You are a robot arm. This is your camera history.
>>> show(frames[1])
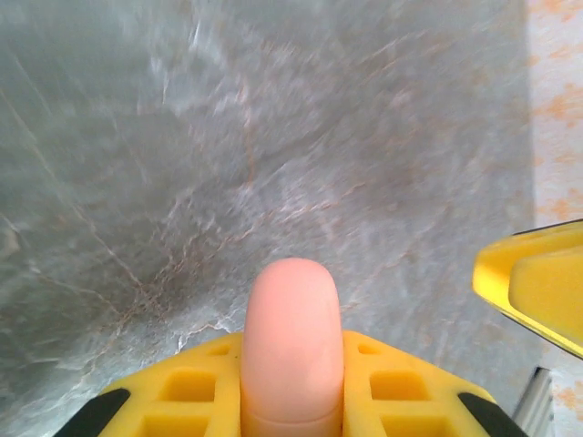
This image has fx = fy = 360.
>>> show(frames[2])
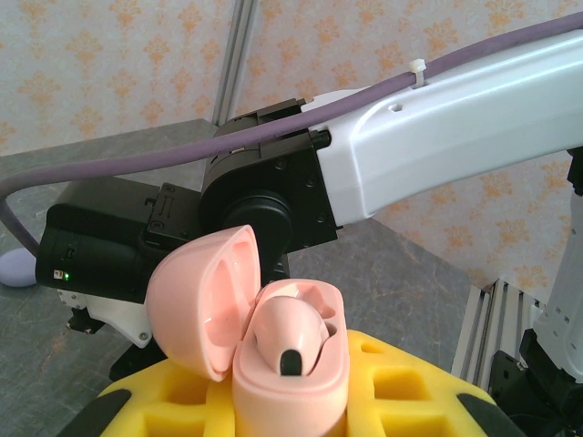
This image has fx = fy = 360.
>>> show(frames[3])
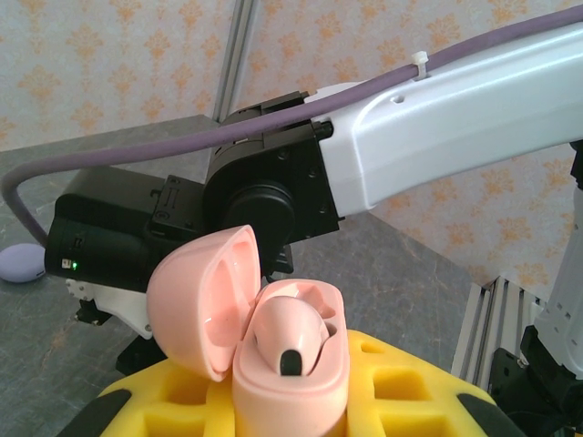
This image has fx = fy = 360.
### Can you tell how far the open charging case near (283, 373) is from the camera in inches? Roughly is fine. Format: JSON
{"estimate_in": 2}

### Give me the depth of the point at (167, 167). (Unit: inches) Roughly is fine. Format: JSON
{"estimate_in": 25}

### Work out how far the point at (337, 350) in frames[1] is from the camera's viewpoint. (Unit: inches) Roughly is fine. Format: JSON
{"estimate_in": 3}

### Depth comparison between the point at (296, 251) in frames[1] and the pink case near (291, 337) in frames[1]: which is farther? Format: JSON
{"estimate": "point at (296, 251) in frames[1]"}

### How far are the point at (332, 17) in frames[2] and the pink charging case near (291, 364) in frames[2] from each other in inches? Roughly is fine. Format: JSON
{"estimate_in": 31}

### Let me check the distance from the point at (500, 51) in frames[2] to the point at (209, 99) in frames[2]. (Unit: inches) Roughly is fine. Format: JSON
{"estimate_in": 31}

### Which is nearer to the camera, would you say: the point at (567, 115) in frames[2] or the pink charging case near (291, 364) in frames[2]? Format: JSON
{"estimate": "pink charging case near (291, 364) in frames[2]"}

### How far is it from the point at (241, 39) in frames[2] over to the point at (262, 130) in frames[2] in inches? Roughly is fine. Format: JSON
{"estimate_in": 29}

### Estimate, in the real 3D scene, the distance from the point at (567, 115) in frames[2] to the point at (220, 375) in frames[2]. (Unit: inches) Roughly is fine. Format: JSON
{"estimate_in": 8}

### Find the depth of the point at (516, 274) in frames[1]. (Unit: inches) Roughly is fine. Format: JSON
{"estimate_in": 4}

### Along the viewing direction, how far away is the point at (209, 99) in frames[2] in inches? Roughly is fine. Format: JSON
{"estimate_in": 34}

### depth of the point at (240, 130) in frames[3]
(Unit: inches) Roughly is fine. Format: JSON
{"estimate_in": 6}

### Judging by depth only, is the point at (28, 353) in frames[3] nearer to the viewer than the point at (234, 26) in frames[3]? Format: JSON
{"estimate": true}

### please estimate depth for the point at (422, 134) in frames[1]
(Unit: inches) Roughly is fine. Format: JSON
{"estimate_in": 10}

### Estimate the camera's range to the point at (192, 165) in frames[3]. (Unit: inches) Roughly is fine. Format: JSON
{"estimate_in": 27}

